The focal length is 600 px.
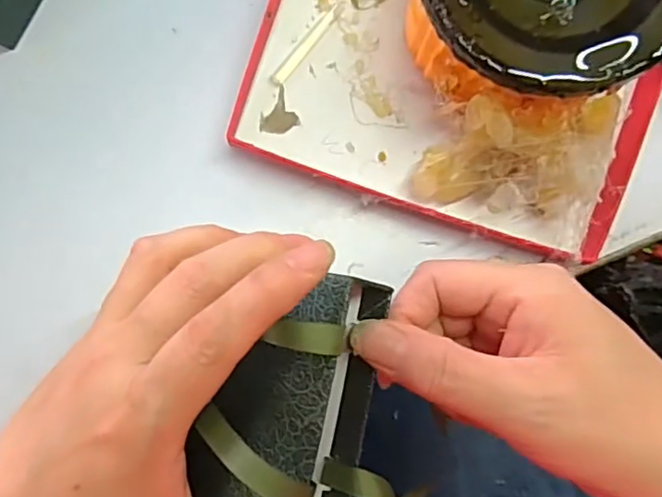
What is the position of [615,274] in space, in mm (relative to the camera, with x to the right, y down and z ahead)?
(274, 25, 640)

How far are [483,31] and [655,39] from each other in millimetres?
68

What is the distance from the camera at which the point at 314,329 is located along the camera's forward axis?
20.2cm

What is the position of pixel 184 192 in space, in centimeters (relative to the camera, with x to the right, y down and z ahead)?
(-8.3, -3.1, 32.8)

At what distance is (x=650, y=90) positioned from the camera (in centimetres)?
33.4

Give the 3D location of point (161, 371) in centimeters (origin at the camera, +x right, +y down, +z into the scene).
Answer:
(-5.4, 3.9, 18.4)

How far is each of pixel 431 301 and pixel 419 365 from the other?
3.0 cm

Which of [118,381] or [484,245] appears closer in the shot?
[118,381]

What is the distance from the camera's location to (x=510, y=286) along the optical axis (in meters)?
0.223

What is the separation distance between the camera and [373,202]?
0.308 meters

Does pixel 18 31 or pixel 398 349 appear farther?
pixel 18 31

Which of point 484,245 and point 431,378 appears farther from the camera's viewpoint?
point 484,245

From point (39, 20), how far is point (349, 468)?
28.5 centimetres

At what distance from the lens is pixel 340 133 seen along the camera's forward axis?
0.323 metres

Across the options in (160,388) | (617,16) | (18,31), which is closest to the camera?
(160,388)

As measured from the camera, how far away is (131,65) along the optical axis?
0.328 metres

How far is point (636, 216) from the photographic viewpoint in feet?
1.113

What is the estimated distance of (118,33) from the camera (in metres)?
0.327

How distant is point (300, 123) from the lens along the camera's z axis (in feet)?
1.050

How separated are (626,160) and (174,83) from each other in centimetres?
24.0

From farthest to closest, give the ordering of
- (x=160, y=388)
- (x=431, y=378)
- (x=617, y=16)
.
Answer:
(x=617, y=16) > (x=431, y=378) > (x=160, y=388)

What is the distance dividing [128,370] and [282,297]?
5.7 cm

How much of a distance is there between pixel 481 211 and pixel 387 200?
0.054m
